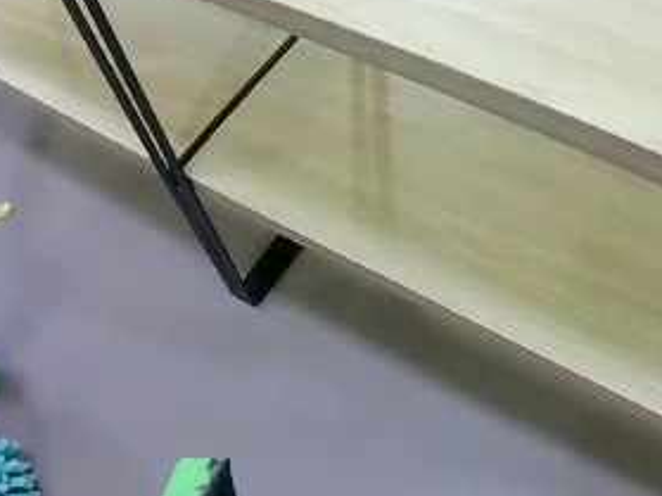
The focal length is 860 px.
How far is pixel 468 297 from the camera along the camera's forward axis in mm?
423

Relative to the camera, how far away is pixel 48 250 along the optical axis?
2.493ft

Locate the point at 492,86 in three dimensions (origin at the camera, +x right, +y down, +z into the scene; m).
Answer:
(0.048, -0.049, 0.253)

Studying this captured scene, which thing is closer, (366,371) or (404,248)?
(404,248)

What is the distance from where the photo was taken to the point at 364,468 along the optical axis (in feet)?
1.858

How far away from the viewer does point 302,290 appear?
2.175ft

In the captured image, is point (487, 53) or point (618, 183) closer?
point (487, 53)

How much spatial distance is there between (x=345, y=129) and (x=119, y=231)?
0.323 metres

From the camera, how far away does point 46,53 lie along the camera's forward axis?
574 mm

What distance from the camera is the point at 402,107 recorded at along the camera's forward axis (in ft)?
1.659

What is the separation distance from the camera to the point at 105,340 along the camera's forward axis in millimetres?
689

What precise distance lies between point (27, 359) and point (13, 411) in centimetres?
5.0

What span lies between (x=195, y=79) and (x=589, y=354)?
0.942 feet

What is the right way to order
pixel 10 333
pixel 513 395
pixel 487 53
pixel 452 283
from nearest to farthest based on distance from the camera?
pixel 487 53
pixel 452 283
pixel 513 395
pixel 10 333

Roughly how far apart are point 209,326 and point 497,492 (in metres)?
0.258

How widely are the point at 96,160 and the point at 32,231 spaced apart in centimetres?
9.0

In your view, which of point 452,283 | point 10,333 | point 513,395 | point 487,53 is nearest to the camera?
point 487,53

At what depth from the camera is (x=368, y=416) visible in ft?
1.930

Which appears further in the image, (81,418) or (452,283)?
(81,418)

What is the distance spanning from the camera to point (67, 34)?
0.579 m

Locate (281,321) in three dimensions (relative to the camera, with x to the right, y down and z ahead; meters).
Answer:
(-0.038, 0.055, 0.653)

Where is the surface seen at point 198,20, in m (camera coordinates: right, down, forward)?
(-0.090, -0.150, 0.556)

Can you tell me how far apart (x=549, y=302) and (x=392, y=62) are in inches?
7.26
